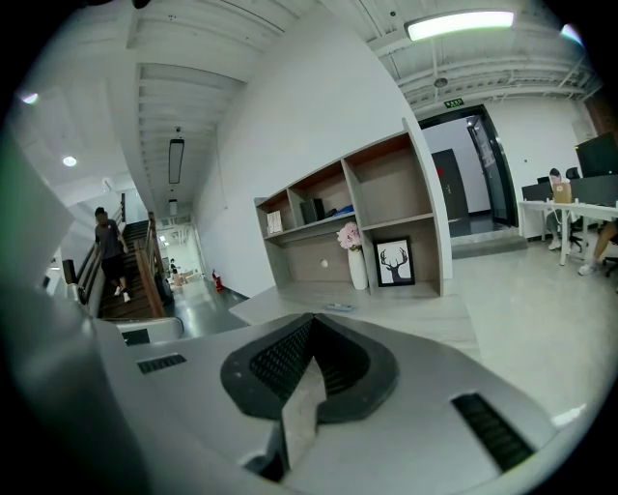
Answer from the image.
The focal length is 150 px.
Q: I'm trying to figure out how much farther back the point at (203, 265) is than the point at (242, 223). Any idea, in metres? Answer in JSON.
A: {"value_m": 2.00}
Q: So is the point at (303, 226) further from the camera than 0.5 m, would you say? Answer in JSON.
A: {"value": true}
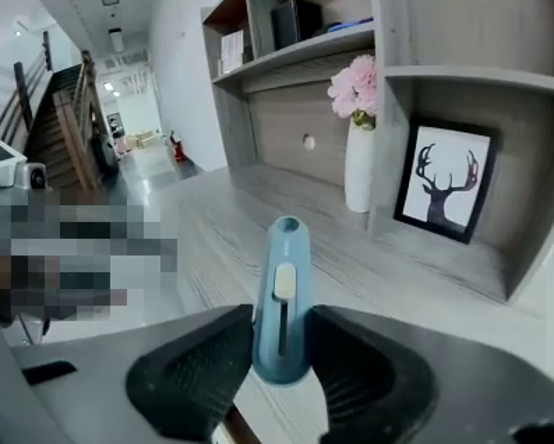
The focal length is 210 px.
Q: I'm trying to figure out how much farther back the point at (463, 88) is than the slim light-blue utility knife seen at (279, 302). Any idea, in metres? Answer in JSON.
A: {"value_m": 0.11}
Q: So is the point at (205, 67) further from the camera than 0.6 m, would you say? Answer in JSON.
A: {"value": true}
